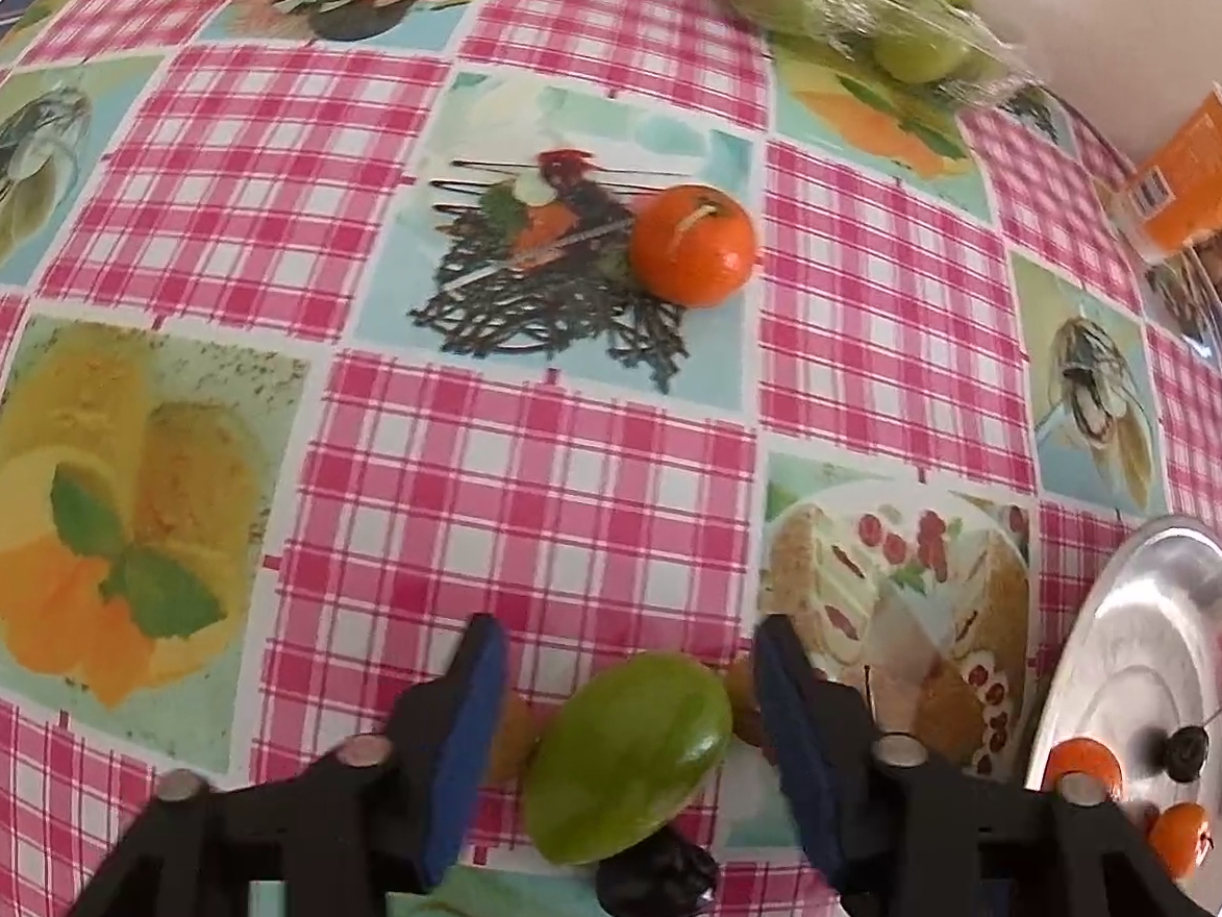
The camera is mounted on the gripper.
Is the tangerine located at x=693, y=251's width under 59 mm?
yes

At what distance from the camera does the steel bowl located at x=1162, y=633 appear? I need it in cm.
approx. 20.8 cm

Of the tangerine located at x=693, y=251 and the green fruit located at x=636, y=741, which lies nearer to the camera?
the green fruit

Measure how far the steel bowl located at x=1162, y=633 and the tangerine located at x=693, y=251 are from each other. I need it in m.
approx. 0.266 m

